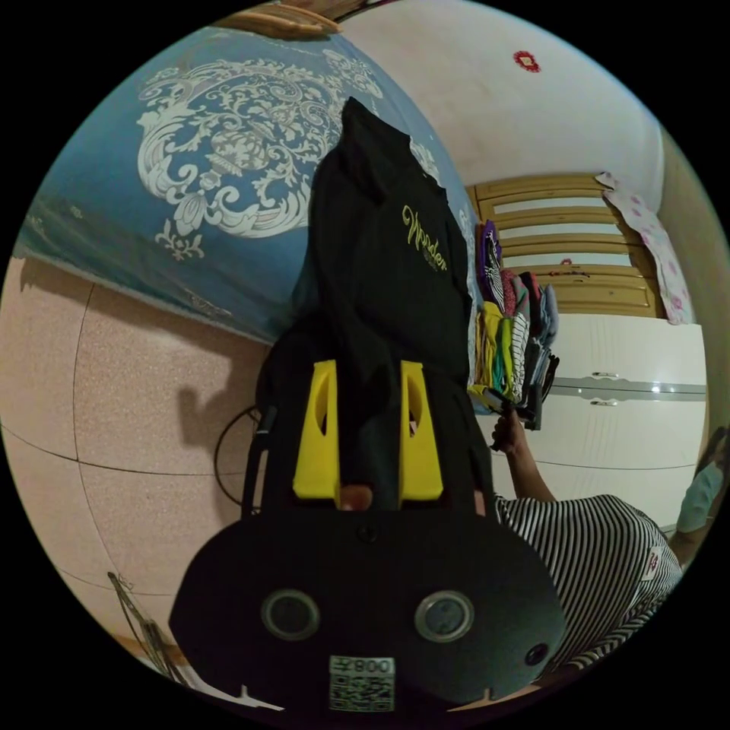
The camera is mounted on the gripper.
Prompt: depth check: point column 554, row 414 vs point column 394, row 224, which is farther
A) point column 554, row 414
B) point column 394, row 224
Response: A)

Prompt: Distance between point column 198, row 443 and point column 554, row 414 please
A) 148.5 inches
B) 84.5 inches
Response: B)

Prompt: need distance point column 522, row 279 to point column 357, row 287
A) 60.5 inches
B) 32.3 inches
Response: A)

